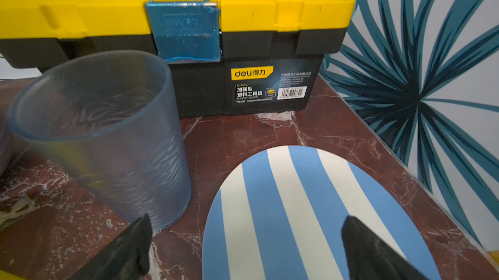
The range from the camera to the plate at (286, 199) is 215 mm.
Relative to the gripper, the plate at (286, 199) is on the right.
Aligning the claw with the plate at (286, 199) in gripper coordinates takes 47 mm right and 88 mm down.
